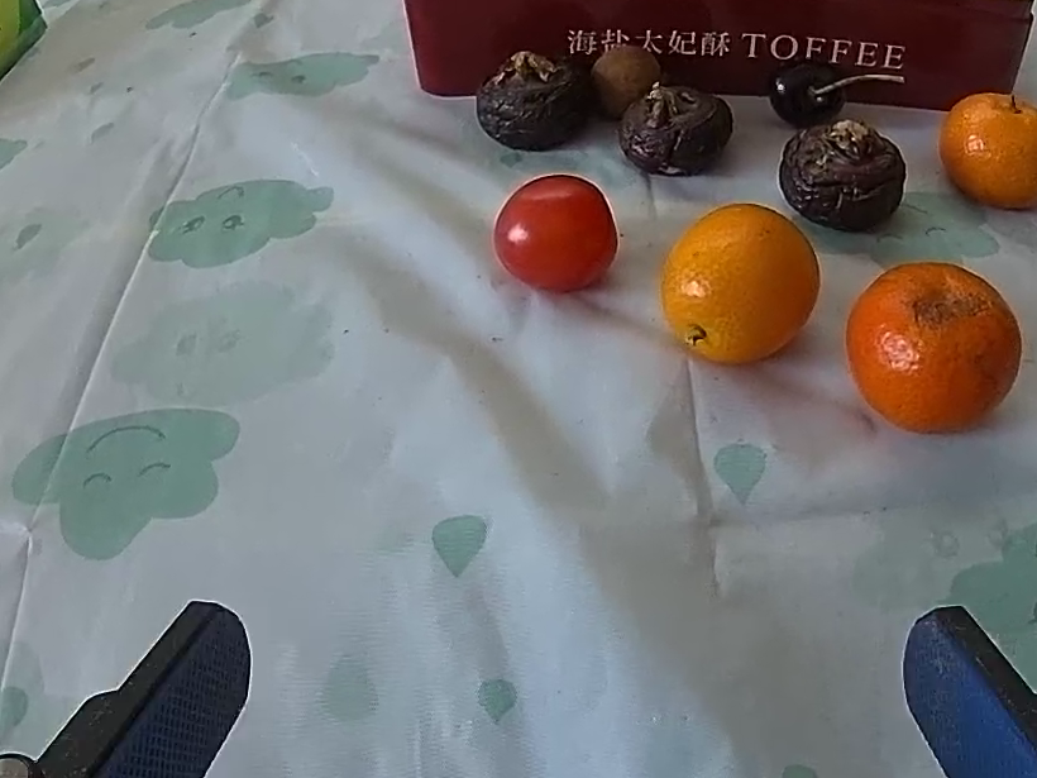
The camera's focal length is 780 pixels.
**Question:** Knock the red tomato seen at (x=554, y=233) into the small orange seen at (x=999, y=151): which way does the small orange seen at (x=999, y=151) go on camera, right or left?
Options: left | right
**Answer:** right

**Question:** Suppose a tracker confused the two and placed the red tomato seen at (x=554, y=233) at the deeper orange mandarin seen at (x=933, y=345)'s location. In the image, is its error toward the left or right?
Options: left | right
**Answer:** right

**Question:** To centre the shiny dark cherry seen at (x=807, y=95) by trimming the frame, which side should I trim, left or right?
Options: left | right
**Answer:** left

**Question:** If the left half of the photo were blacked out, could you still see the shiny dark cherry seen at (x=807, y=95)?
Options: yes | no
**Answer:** yes

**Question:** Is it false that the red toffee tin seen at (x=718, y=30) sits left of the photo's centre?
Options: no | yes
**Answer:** yes

